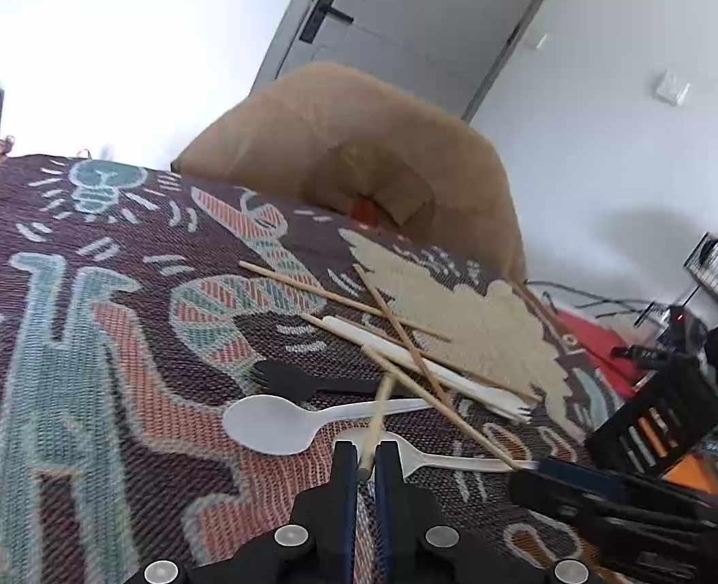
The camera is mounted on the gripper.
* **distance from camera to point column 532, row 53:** 138 cm
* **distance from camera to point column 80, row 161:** 34 cm
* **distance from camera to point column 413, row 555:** 7 cm
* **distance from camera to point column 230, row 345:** 24 cm
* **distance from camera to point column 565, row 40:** 122 cm
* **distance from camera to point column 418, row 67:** 149 cm
